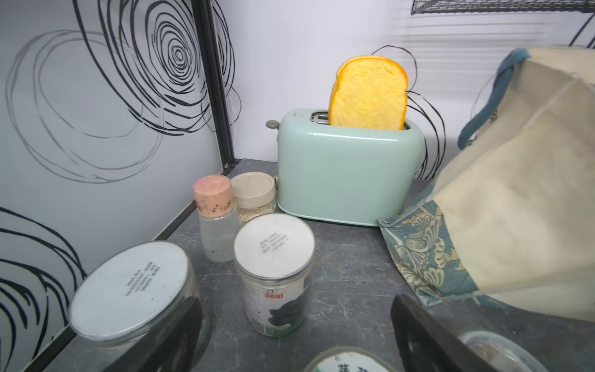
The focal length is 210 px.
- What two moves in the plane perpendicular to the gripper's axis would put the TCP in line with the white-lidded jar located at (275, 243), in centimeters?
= left 2.0, down 5.3
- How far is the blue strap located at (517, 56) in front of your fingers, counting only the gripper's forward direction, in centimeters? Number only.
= 18.4
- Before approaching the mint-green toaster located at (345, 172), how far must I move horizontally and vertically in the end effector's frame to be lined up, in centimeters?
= right 7.6, down 3.4
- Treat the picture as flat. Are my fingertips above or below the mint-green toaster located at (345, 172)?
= below
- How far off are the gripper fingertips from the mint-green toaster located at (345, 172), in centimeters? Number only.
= 24.3
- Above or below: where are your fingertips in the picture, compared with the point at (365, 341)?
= above
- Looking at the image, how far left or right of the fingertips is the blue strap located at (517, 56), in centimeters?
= right 22.6
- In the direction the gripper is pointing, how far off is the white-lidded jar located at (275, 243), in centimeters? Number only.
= 10.2
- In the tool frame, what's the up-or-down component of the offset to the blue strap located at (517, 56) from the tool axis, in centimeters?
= up 10.5
